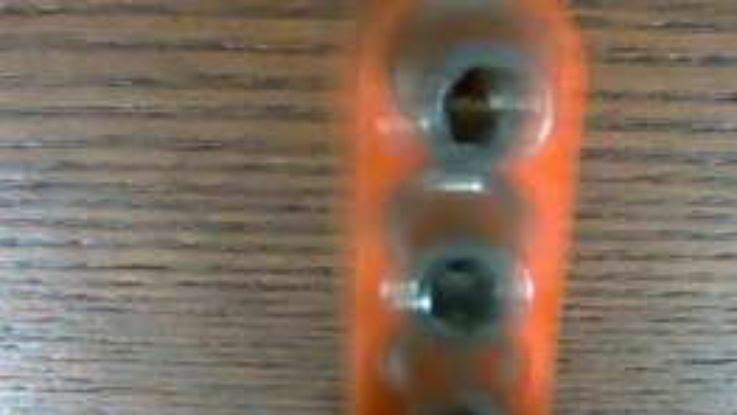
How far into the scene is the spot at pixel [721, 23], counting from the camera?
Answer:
~7.1 centimeters
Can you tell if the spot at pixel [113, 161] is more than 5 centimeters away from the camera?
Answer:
Yes
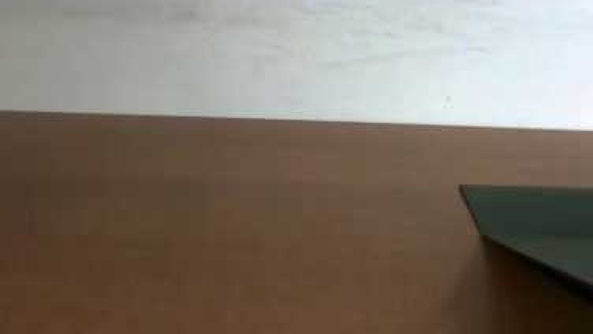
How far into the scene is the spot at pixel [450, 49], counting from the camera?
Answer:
~58.5 centimeters
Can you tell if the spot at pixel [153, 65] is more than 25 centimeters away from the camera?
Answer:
Yes
